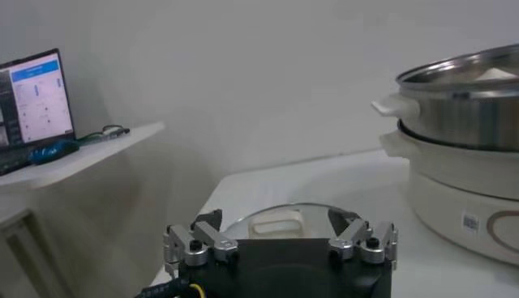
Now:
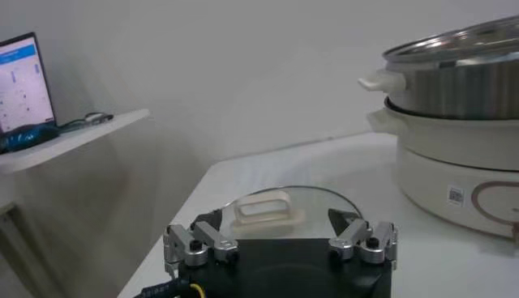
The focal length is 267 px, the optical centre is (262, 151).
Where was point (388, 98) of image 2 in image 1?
[400, 121]
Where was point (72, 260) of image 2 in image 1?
[83, 267]
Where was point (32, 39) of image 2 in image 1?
[55, 55]
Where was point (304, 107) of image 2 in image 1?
[315, 123]
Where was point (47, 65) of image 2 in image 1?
[68, 78]
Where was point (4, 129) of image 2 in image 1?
[25, 140]
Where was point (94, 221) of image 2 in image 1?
[106, 229]
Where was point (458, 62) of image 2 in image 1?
[472, 94]
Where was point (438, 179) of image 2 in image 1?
[451, 205]
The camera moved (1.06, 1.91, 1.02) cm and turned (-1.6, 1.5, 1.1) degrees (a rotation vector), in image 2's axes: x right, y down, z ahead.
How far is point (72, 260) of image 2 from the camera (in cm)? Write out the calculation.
Match in image 1: (83, 267)
Lens distortion: small
With the camera's turn undone = (83, 267) rotated by (1.6, -1.5, -1.1) degrees = (77, 264)
Shift in x = 77 - 72 = 5 px, too small to triangulate
Estimated depth ≈ 100.5 cm
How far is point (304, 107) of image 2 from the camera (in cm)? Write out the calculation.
Match in image 1: (315, 123)
Lens distortion: small
With the camera's turn undone = (315, 123) rotated by (1.6, -1.5, -1.1) degrees = (307, 115)
Shift in y = 115 - 107 = 8 px, too small to triangulate
Estimated depth ≈ 71.7 cm
